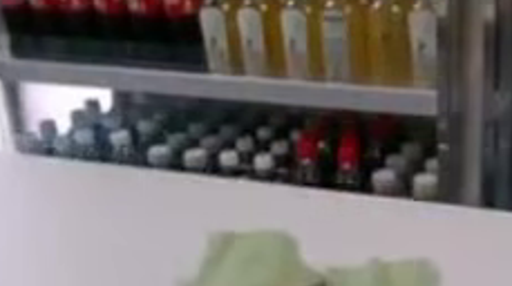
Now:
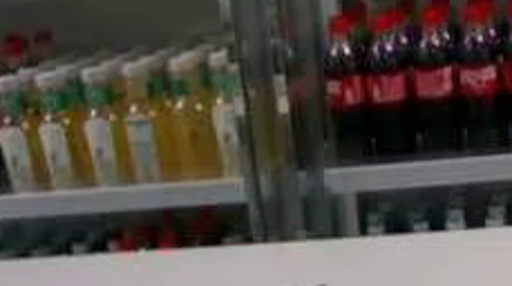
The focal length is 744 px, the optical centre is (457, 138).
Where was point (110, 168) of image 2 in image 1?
[301, 62]
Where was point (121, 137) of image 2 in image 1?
[315, 31]
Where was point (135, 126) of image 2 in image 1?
[330, 21]
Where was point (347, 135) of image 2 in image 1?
out of view
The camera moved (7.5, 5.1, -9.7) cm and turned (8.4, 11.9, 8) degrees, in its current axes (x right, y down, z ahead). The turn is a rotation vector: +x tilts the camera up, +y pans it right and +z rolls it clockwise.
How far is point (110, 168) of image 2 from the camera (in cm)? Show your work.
Match in image 1: (301, 62)
Lens distortion: small
Corrected for the turn = (301, 62) rotated by (-8.4, -11.9, -8) degrees = (128, 205)
Disparity in y = 205 − 168 = 37 px
Pixels from centre = 205 − 138 = 67 px
Depth = (focal length × move down − pixels from centre × move ahead) / disparity = (744 × 5.1 − 67 × (-9.7)) / 37 = (3794.4 − (-649.9)) / 37 = 4444.3 / 37 = 120.1 cm
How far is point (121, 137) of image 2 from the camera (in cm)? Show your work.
Match in image 1: (315, 31)
Lens distortion: small
Corrected for the turn = (315, 31) rotated by (-8.4, -11.9, -8) degrees = (141, 171)
Disparity in y = 171 − 137 = 34 px
Pixels from centre = 171 − 138 = 33 px
Depth = (focal length × move down − pixels from centre × move ahead) / disparity = (744 × 5.1 − 33 × (-9.7)) / 34 = (3794.4 − (-320.1)) / 34 = 4114.5 / 34 = 121.0 cm
